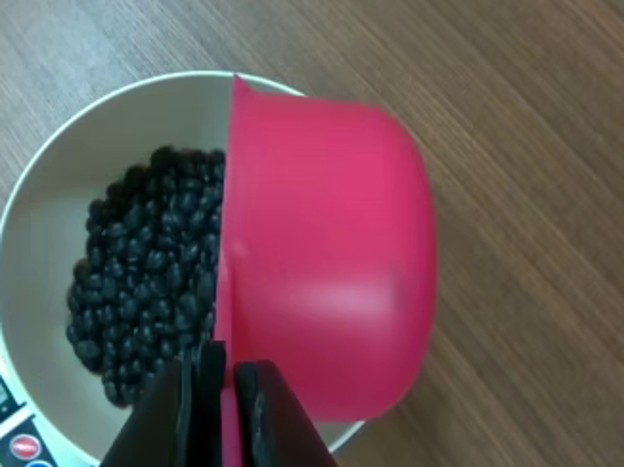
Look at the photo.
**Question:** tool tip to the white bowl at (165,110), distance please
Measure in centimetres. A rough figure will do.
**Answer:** 21

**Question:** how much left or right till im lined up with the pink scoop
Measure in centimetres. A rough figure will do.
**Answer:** right by 2

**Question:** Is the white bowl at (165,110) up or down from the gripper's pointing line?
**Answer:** down

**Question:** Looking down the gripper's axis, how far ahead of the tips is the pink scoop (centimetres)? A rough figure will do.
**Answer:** 3

